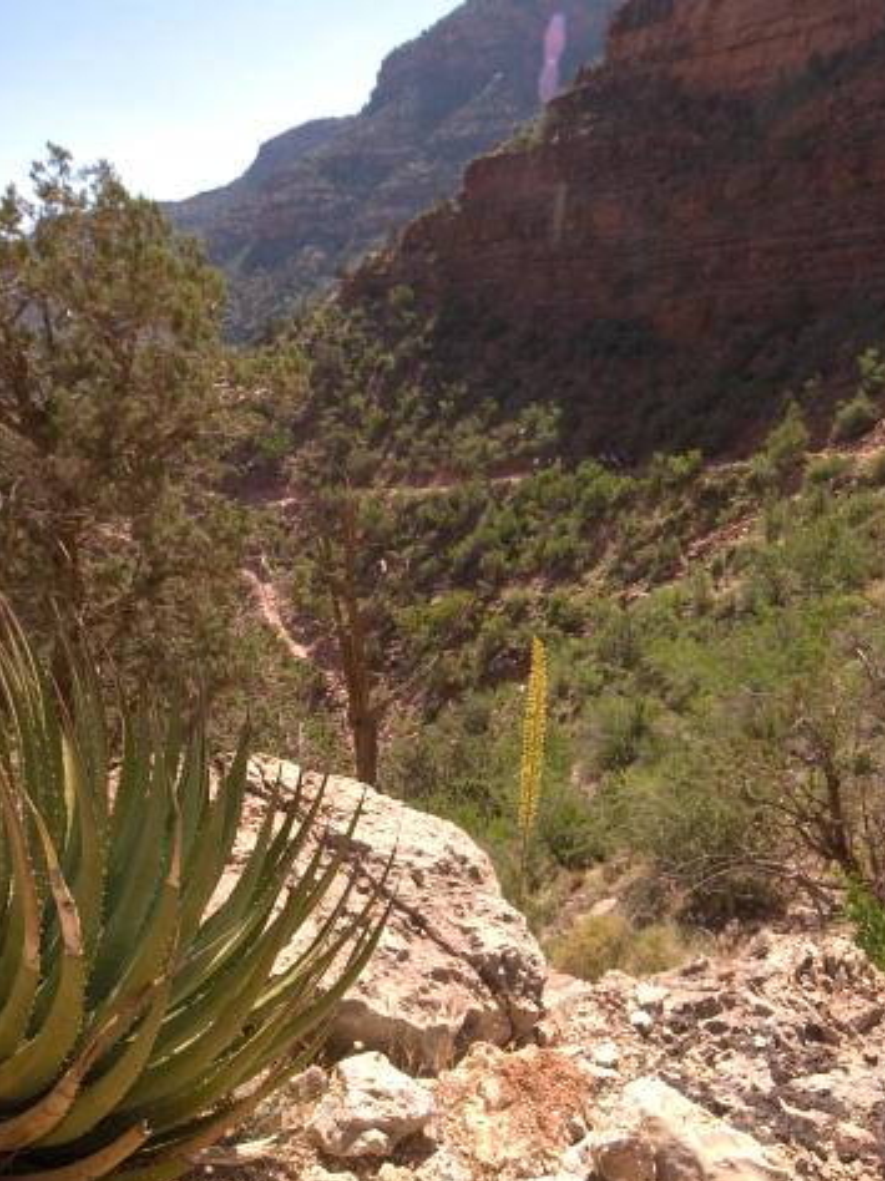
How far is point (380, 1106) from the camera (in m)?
2.279
